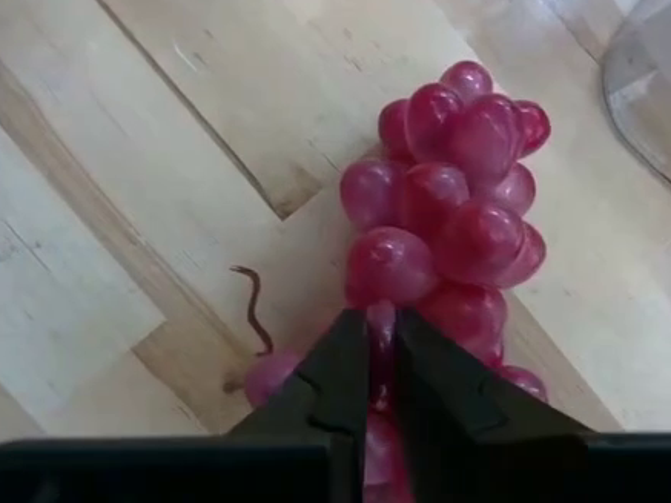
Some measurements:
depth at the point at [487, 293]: 10.8 cm
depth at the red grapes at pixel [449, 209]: 11.2 cm
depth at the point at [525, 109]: 12.5 cm
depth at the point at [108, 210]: 14.4 cm
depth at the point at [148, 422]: 14.2 cm
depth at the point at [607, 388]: 16.8 cm
